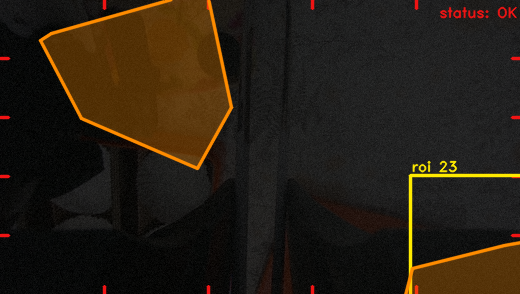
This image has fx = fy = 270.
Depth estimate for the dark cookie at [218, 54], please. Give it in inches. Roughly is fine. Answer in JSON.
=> {"result_in": 11}
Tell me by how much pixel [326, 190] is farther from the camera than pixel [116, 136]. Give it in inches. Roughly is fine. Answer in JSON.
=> {"result_in": 5}
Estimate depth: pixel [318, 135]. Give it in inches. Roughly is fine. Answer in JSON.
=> {"result_in": 12}
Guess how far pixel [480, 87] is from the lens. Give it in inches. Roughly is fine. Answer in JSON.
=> {"result_in": 12}
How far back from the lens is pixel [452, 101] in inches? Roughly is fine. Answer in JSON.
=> {"result_in": 12}
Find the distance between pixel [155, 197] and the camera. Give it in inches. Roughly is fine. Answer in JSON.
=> {"result_in": 12}
